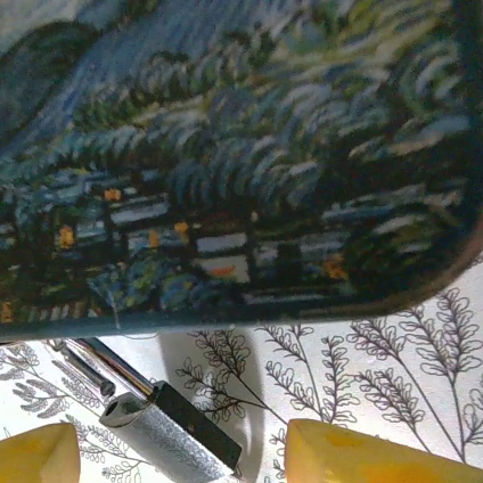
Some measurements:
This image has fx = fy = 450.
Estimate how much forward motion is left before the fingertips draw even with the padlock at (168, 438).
approximately 0.7 inches

